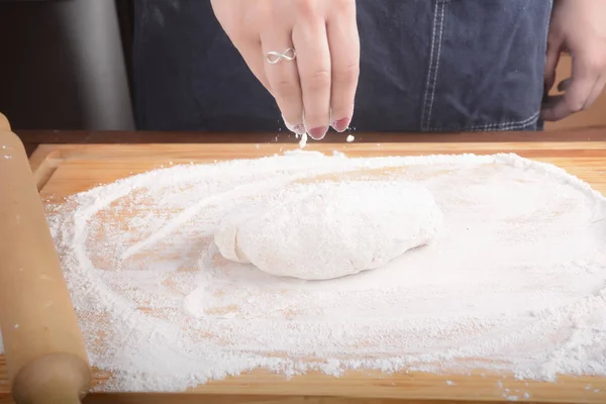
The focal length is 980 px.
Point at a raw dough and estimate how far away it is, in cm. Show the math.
Position in the image: (329, 227)
Edge pixels: (216, 239), (440, 215)
Apparent span = √((440 − 216)² + (239 − 215)²) = 225 px
True span ≈ 17.5 cm
Distance from the camera = focal length × true span / apparent span = 980 × 17.5 / 225 = 76.2 cm
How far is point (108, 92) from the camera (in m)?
1.088
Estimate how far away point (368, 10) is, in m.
0.934
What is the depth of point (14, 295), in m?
0.640
